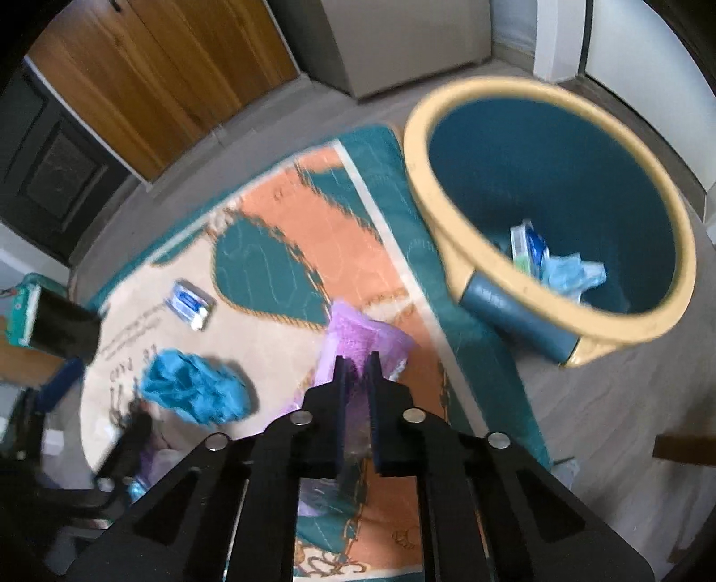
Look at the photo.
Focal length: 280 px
**I want to know how far pixel [300, 326] is from the camera.
A) 17.4 cm
B) 9.7 cm
C) 3.0 cm
D) 5.4 cm**
A

**I want to know how far the pink wrapper at [358, 331] is from the camera.
A) 13.5 cm
B) 8.8 cm
C) 5.8 cm
D) 3.8 cm**
A

**I want to know how far the small blue-and-white packet at [190, 307] is from the camera.
A) 19.6 cm
B) 29.1 cm**
A

**I want to know how far the rug at [287, 251] is from the camera.
A) 19.7 cm
B) 36.4 cm
C) 10.7 cm**
A

